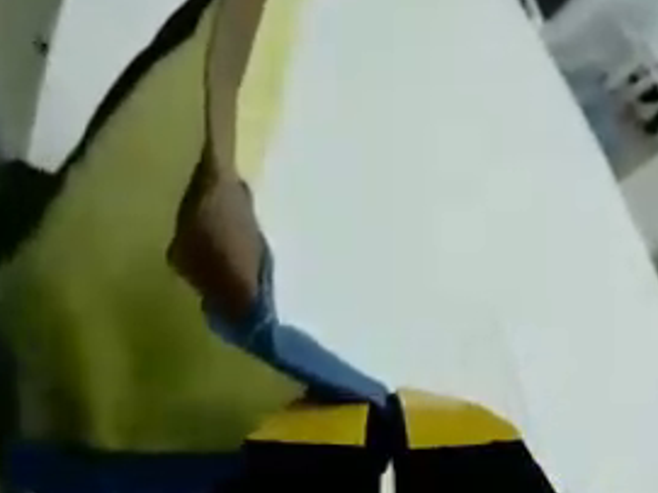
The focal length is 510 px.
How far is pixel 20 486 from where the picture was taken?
0.32m

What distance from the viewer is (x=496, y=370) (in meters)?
0.63

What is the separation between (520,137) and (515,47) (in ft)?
1.24

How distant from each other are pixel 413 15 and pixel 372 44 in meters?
0.20

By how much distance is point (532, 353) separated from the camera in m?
0.68

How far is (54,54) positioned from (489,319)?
628 mm

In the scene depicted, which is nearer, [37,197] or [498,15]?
[37,197]

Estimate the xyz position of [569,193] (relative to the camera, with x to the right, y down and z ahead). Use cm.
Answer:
(47.8, -9.7, 94.6)

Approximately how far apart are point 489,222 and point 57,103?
613 mm

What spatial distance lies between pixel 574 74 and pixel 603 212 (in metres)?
2.15

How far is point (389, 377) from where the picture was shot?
21.40 inches

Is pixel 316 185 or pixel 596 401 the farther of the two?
pixel 596 401

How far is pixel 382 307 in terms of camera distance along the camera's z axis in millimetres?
584

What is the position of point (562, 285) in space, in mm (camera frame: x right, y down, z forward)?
(379, 74, 788)

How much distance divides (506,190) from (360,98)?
0.30m

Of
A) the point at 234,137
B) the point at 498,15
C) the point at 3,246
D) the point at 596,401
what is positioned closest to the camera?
the point at 234,137

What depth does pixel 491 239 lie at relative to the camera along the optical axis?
74.2cm

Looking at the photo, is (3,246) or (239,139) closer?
(239,139)

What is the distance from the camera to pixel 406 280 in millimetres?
620

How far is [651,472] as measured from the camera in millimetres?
691

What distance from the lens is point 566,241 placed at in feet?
2.81

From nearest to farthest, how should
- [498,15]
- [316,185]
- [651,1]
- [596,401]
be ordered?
[316,185] < [596,401] < [498,15] < [651,1]

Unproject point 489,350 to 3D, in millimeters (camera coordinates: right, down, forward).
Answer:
(203, 140, 637)
